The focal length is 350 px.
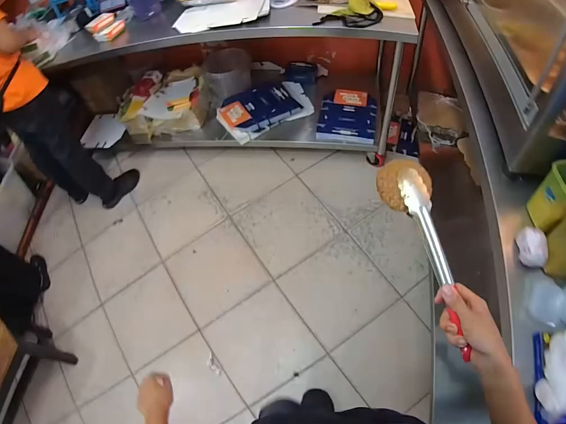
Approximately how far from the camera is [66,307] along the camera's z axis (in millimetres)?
1637

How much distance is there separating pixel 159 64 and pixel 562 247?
2187 millimetres

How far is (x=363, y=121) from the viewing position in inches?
65.12

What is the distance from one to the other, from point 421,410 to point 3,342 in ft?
5.778

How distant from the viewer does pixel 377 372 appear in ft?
4.236

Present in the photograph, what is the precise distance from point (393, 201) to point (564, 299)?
439 mm

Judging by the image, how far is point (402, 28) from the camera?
41.22 inches

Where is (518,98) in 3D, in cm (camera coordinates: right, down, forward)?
(51.8, -26.8, 60.9)

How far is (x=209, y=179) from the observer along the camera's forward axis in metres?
1.904

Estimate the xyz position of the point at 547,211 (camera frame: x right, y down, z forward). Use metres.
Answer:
(0.547, -0.014, 0.563)

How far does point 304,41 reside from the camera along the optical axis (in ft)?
6.486

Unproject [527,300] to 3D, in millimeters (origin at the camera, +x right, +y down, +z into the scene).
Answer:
(481, 167, 535)

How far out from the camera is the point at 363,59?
1.856m

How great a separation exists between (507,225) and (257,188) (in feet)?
4.340

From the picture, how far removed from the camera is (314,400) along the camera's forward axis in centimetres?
121.4

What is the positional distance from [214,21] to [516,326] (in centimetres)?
133.6

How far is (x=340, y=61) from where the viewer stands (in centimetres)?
190.3
